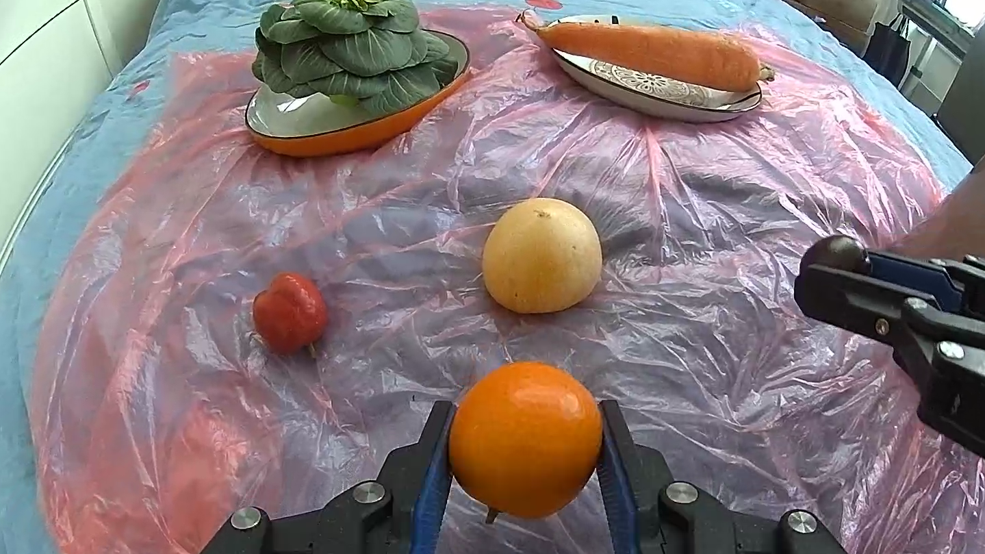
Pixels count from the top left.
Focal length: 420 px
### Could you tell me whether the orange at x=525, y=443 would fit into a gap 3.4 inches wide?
yes

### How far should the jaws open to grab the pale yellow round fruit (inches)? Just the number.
2.0

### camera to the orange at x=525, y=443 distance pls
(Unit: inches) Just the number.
3.5

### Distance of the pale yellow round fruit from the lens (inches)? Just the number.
6.4

